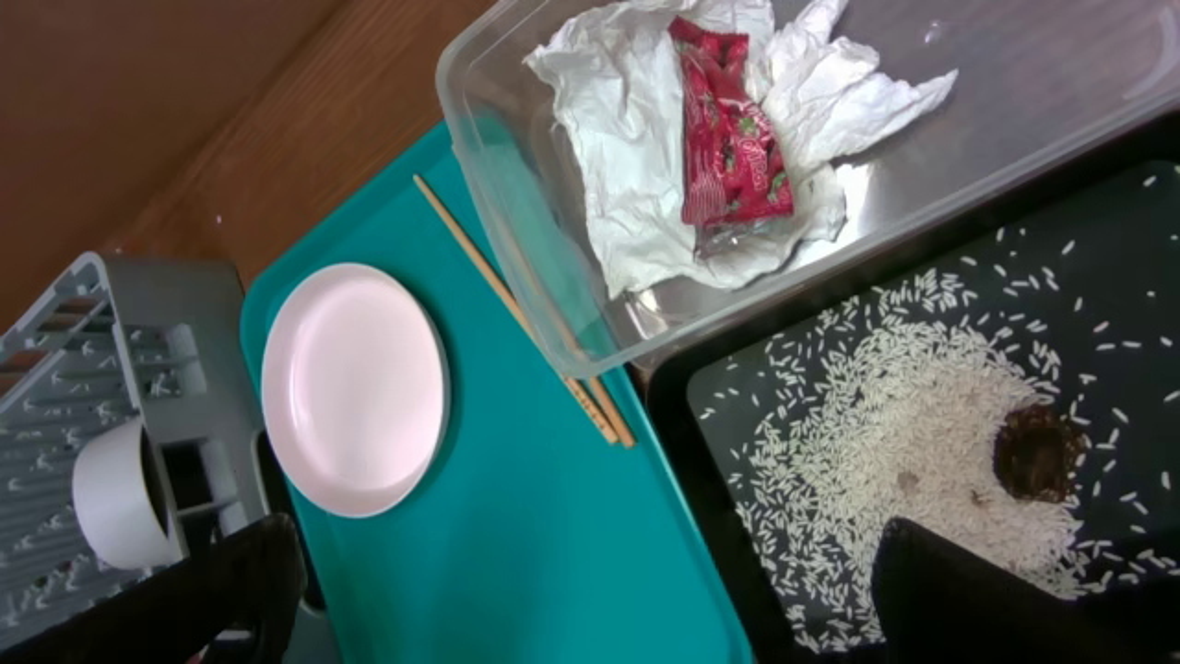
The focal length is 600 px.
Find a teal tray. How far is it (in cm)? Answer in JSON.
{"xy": [535, 561], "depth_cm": 39.0}
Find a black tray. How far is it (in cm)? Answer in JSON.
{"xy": [1140, 155], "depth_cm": 25.9}
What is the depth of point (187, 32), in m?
0.443
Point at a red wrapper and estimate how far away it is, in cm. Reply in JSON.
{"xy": [734, 174], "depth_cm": 28.9}
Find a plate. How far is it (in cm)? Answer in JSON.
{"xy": [354, 362], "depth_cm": 46.2}
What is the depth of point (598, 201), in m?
0.356
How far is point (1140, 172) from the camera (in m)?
0.260
